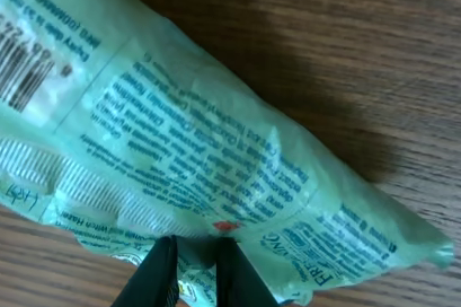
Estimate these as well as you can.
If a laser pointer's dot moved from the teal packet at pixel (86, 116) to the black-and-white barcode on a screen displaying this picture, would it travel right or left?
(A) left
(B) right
(A)
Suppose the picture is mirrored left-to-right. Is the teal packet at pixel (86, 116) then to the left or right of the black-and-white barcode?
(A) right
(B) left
(B)
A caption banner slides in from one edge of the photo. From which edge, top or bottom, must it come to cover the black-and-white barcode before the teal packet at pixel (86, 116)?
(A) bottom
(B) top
(B)
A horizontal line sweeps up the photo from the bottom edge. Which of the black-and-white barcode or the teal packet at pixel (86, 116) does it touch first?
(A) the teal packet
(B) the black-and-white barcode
(A)
